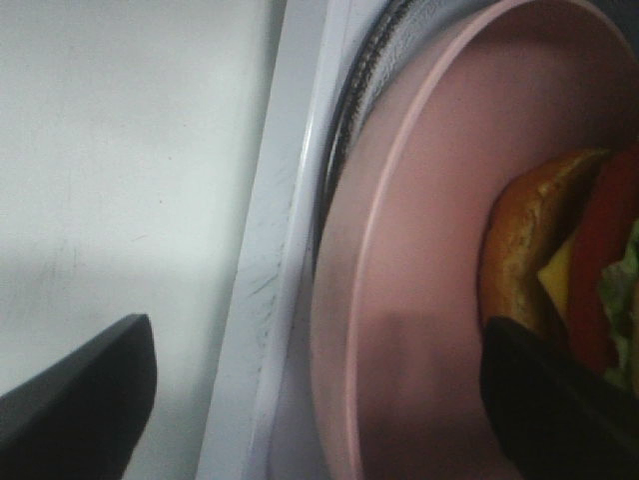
From the hand's current position, the round pink plate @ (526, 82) is to the right.
The forward offset of the round pink plate from the gripper's fingertips along the tool axis is 0.097 m.
Aiming the tool tip at the burger without moving forward requires 0.076 m right and 0.003 m up.
The approach depth from the fingertips to the burger is about 0.039 m.
